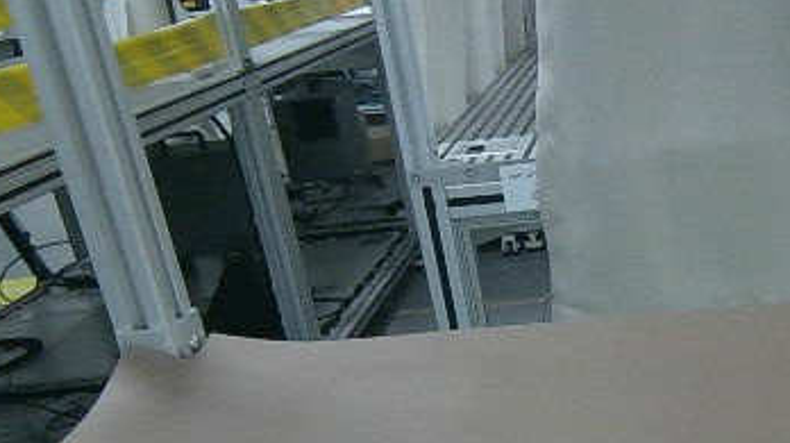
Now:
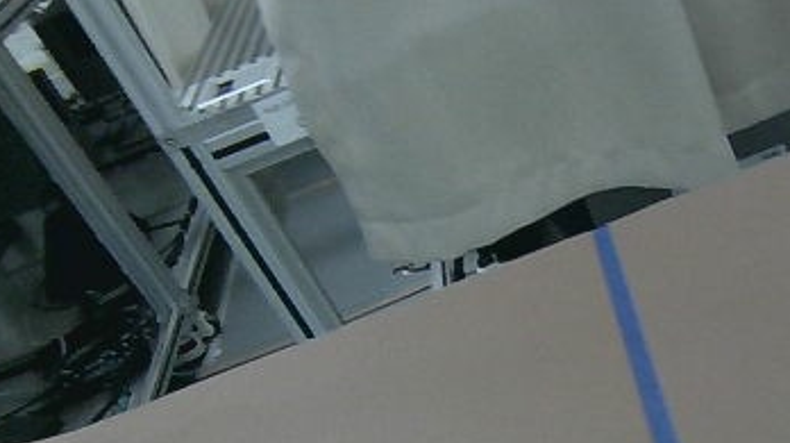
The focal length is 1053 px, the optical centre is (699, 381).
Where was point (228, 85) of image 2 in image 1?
[479, 148]
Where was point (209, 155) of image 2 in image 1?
[445, 201]
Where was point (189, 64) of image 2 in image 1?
[443, 130]
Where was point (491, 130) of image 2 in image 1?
[703, 251]
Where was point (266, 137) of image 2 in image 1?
[501, 199]
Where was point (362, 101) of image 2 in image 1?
[599, 190]
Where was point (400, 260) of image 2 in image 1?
hidden
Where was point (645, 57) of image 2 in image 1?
out of view
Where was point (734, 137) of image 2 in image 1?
out of view
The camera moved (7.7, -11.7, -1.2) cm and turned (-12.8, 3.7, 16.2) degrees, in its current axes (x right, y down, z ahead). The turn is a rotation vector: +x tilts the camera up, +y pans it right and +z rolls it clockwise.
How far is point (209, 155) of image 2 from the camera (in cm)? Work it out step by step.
Same point in image 1: (445, 201)
Lens distortion: small
Corrected for the turn = (445, 201) rotated by (12.8, -3.7, -16.2) degrees = (277, 39)
Disparity in y = 39 - 155 = -116 px
Pixels from centre = 39 - 381 = -342 px
Depth = (focal length · move down - pixels from centre · move ahead) / disparity = (1053 · (-11.7) - (-342) · (-1.2)) / (-116) = (-12320.1 - 410.4) / (-116) = -12730.5 / (-116) = 109.7 cm
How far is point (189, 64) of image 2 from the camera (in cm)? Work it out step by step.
Same point in image 1: (443, 130)
Lens distortion: small
Corrected for the turn = (443, 130) rotated by (12.8, -3.7, -16.2) degrees = (247, -39)
Disparity in y = -39 - 64 = -103 px
Pixels from centre = -39 - 381 = -420 px
Depth = (focal length · move down - pixels from centre · move ahead) / disparity = (1053 · (-11.7) - (-420) · (-1.2)) / (-103) = (-12320.1 - 504) / (-103) = -12824.1 / (-103) = 124.5 cm
